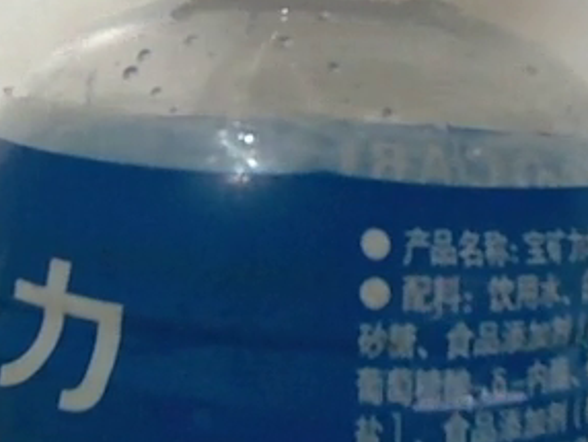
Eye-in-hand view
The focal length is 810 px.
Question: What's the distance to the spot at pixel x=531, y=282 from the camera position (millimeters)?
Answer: 62 mm

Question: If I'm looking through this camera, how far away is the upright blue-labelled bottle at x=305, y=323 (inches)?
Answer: 2.3 in

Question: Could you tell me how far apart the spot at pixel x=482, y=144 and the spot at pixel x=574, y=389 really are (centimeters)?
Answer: 2.1 cm

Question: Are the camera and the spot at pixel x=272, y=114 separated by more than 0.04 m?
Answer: Yes

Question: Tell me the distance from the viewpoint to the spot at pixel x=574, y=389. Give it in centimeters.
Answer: 6.5 cm

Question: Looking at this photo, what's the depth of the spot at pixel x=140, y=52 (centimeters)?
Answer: 7.4 cm

